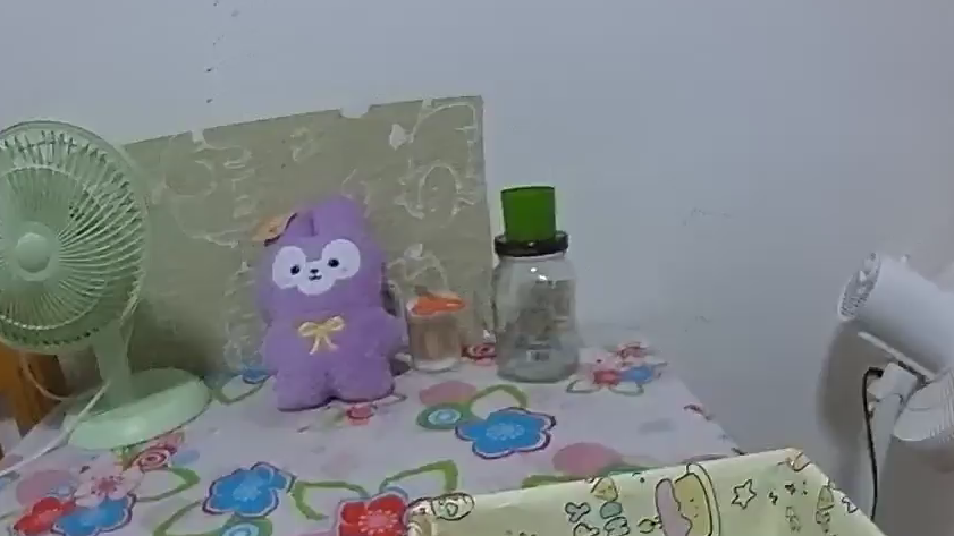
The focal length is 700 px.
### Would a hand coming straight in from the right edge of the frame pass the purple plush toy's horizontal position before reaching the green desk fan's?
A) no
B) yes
B)

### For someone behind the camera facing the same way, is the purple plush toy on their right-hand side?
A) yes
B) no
B)

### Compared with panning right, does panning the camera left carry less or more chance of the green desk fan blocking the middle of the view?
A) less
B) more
B)

